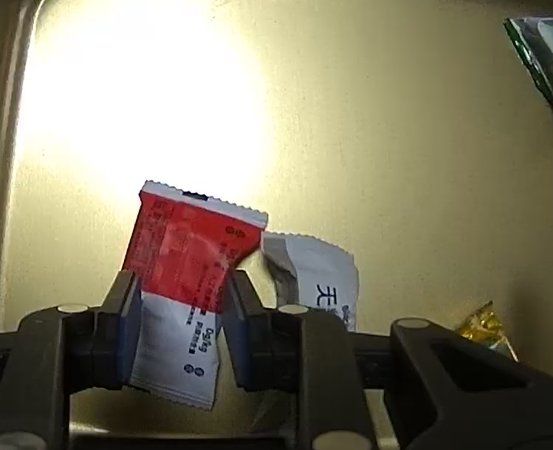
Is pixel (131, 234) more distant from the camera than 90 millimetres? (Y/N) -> Y
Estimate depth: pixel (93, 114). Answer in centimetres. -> 20.4 centimetres
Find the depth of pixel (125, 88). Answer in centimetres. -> 20.6 centimetres
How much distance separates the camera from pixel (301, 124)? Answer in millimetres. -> 214 millimetres
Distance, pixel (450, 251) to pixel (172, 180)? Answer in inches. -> 4.5 inches
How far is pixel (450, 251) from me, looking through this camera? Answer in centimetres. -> 21.8 centimetres
